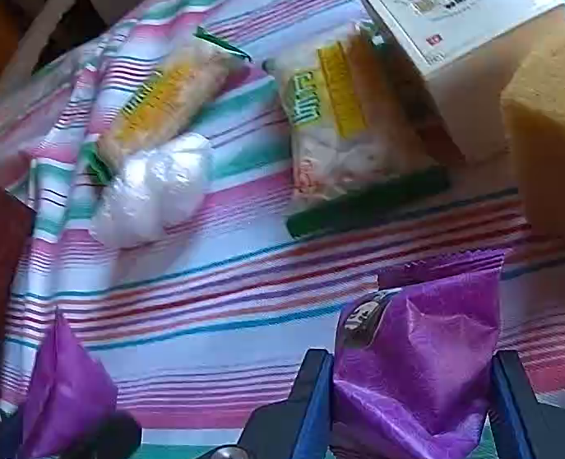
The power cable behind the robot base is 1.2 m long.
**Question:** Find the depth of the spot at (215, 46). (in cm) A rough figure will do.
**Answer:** 28 centimetres

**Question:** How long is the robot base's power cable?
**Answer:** The power cable is 1.2 m long.

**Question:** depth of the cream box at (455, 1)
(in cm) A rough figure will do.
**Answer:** 15 centimetres

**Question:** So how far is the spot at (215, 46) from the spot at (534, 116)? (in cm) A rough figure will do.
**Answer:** 22 centimetres

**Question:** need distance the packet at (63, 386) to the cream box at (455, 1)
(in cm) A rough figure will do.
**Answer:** 19 centimetres

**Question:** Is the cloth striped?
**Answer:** Yes, it's striped.

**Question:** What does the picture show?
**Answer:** A gripper holds a shiny purple packet over a striped cloth, with clear and green packets, a white plastic-wrapped bundle, a pale box and a yellow spongy block around it.

